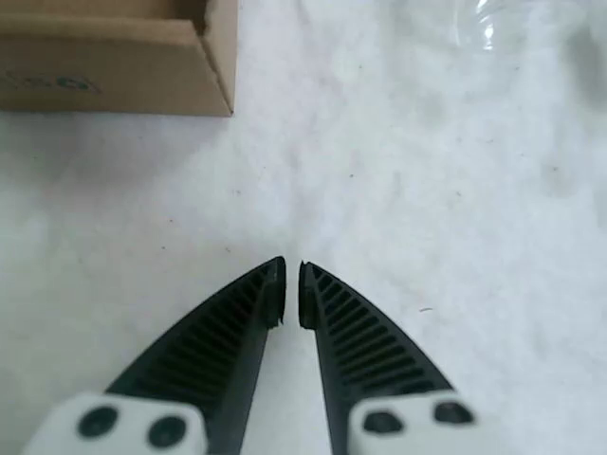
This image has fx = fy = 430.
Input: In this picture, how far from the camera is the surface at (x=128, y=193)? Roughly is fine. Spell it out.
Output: Six inches.
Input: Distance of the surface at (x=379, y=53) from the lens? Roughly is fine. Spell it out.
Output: Six inches.
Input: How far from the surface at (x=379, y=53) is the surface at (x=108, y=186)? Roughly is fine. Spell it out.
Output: Four inches.
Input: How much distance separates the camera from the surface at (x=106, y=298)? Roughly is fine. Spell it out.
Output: Six inches.
